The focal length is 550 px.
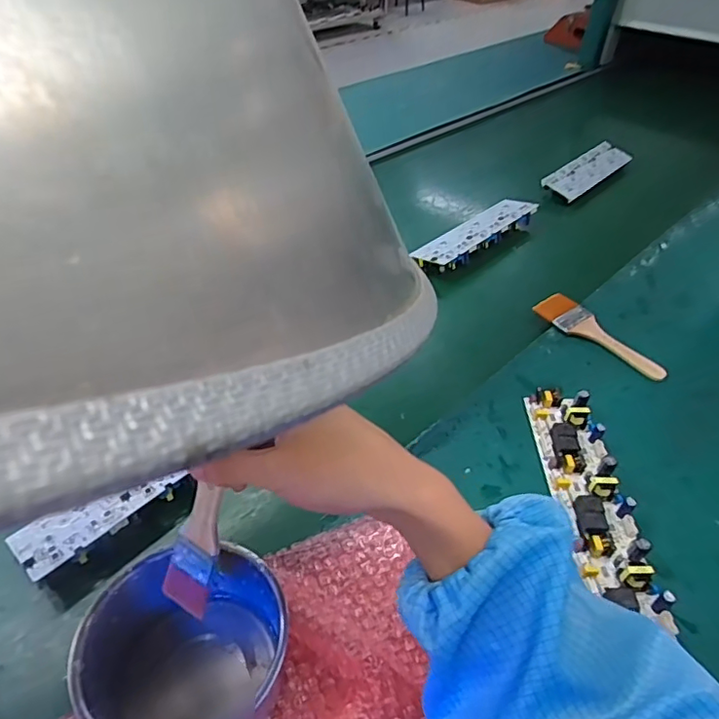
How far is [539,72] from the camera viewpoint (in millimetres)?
1487

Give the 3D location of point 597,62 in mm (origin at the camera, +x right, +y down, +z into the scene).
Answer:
(640, -797, 1486)

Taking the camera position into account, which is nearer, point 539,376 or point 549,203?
point 539,376

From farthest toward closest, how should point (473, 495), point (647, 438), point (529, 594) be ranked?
point (647, 438) → point (473, 495) → point (529, 594)

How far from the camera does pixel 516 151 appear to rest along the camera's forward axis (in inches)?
42.24

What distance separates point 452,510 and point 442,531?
0.012 metres

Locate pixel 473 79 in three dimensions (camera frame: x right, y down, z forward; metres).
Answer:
(0.292, -0.715, 1.413)

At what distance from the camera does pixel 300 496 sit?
27.6 centimetres

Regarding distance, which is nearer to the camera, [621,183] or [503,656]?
[503,656]

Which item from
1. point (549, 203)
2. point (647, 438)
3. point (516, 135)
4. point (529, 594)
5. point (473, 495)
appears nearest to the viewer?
point (529, 594)

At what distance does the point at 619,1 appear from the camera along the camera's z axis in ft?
4.606

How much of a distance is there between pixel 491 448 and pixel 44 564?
15.01 inches

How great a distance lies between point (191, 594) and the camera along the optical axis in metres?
0.346

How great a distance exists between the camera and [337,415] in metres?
0.289

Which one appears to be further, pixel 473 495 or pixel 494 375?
pixel 494 375

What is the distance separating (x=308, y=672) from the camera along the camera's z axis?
1.220ft

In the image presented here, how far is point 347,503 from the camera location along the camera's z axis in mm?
277

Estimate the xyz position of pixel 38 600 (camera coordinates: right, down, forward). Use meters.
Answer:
(-0.244, 0.183, 0.420)

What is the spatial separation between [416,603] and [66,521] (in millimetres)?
310

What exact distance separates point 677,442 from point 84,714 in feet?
1.728

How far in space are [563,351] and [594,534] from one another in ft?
0.754

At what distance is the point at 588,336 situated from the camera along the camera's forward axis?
628 millimetres

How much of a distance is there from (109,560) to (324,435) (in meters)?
0.274
